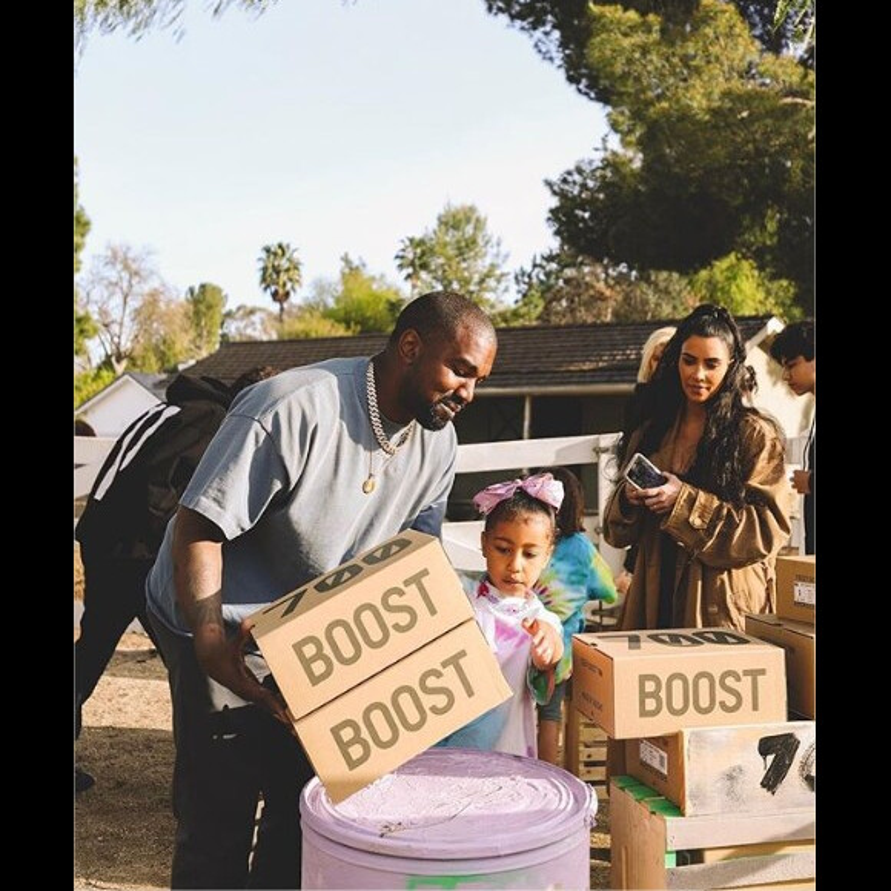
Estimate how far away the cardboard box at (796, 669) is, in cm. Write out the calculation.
Edges: (790, 620), (792, 718)
Actual size ≈ 24.1 cm
Size in pixels = √((792 − 790)² + (718 − 620)²) = 98 px
Focal length ≈ 930 px
Depth = focal length × actual size ÷ size in pixels = 930 × 24.1 ÷ 98 = 228.7 cm
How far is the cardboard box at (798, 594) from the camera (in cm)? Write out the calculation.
Edges: (796, 554), (794, 622)
Actual size ≈ 17.1 cm
Size in pixels = √((796 − 794)² + (622 − 554)²) = 68 px
Depth = focal length × actual size ÷ size in pixels = 930 × 17.1 ÷ 68 = 233.9 cm
